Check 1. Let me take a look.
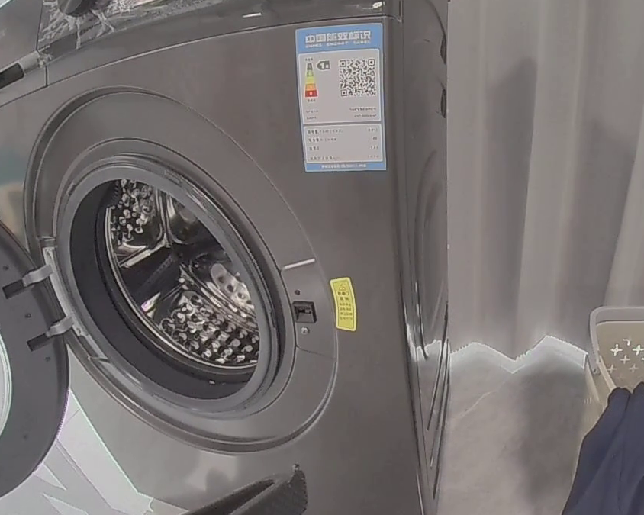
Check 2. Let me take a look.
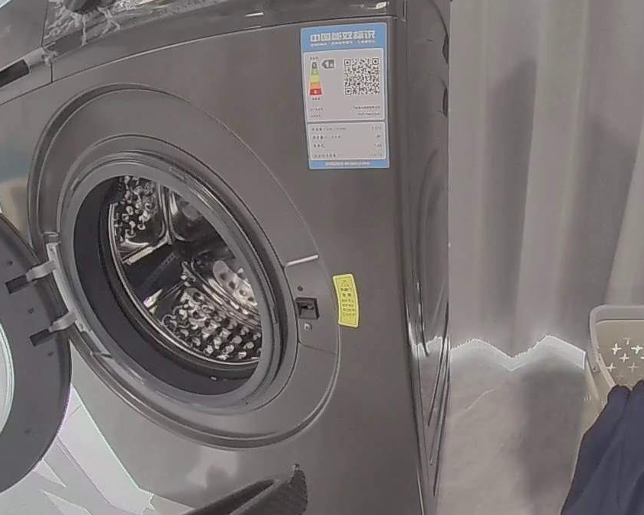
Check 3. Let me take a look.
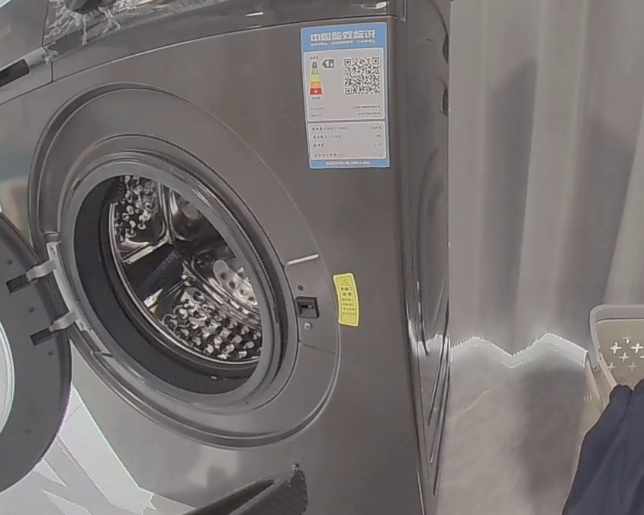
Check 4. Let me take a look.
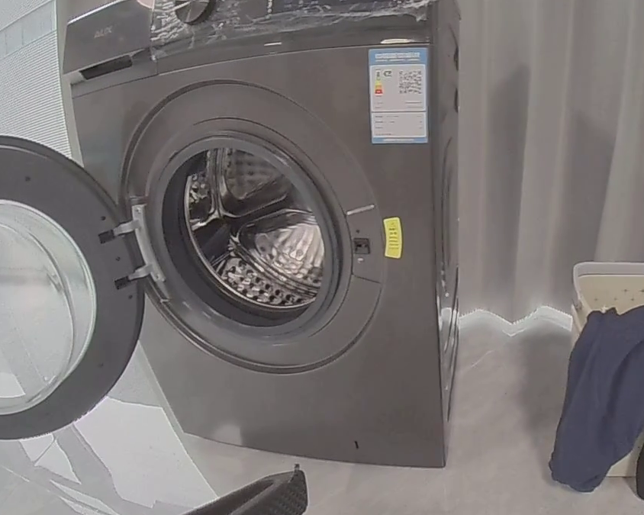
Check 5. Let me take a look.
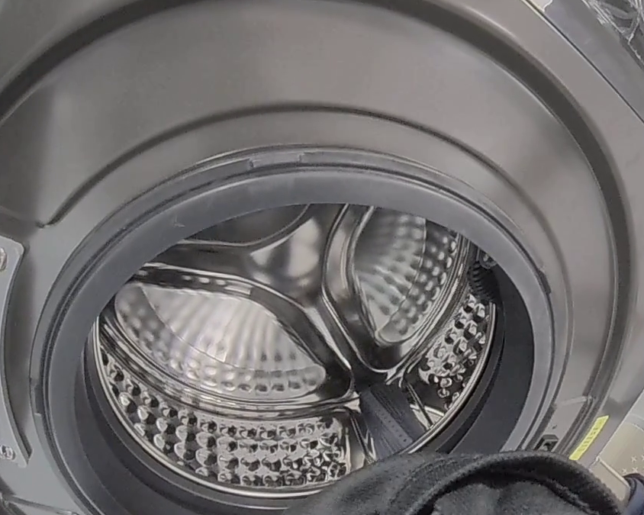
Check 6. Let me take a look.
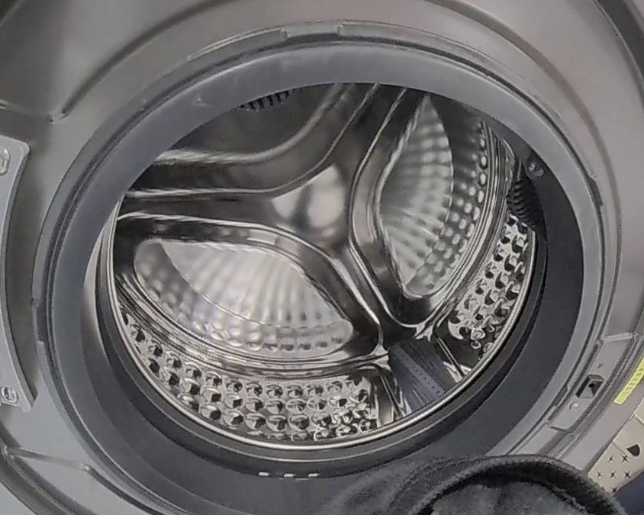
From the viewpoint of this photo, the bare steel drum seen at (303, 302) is 20.7 inches away.
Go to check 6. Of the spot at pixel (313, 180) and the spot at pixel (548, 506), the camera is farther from the spot at pixel (313, 180).
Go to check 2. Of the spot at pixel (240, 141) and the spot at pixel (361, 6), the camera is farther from the spot at pixel (240, 141).
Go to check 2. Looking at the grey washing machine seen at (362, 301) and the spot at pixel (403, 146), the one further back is the grey washing machine seen at (362, 301).
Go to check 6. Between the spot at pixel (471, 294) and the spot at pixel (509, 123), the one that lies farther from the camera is the spot at pixel (471, 294).
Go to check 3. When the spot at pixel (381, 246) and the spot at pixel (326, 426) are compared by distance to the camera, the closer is the spot at pixel (381, 246).
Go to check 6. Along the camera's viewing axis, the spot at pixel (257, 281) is 20.0 inches out.
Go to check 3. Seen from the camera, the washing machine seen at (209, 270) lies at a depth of 33.2 inches.
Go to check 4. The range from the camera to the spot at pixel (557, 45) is 30.3 inches.
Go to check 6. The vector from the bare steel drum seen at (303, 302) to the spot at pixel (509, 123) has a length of 15.8 inches.
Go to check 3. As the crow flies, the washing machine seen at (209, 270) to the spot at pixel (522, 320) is 28.4 inches.
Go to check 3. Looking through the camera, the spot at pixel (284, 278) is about 15.7 inches away.
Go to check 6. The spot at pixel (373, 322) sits 21.6 inches from the camera.
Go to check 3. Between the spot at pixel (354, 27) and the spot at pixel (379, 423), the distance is 15.2 inches.
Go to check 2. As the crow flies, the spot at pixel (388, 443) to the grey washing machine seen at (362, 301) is 7.6 inches.
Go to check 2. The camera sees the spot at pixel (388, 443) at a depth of 17.1 inches.
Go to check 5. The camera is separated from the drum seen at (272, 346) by 21.2 inches.
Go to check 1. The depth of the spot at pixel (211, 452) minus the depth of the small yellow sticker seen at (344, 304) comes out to 7.8 inches.
